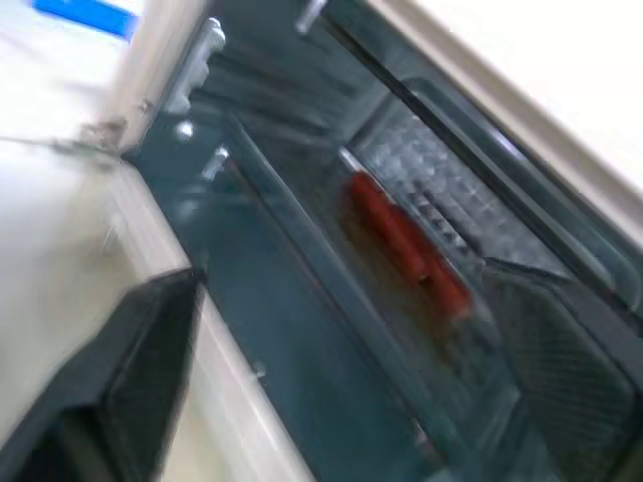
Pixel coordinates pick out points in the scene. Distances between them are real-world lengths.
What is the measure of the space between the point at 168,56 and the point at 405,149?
229 mm

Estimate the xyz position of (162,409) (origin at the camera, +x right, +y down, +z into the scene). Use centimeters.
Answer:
(-2.9, 3.2, 7.4)

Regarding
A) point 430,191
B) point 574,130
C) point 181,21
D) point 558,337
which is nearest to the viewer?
point 558,337

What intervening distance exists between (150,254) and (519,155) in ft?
0.594

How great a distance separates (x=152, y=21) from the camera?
0.643 ft

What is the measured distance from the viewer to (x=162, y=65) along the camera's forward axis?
0.212 meters

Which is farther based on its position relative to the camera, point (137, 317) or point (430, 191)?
point (430, 191)

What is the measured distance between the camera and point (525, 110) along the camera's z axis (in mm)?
121

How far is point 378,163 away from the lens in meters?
0.380

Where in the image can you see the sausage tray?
(422, 300)

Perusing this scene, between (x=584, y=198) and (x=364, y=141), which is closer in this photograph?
(x=584, y=198)

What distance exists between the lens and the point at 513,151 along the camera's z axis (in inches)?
5.10

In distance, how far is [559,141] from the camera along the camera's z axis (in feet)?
0.384

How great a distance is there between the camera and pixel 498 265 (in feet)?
0.306

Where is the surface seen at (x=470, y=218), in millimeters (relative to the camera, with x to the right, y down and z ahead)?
(132, -19, 340)

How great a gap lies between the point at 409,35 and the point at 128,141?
6.73 inches

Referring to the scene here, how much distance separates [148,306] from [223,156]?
0.231 metres

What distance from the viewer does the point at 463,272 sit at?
0.319 m
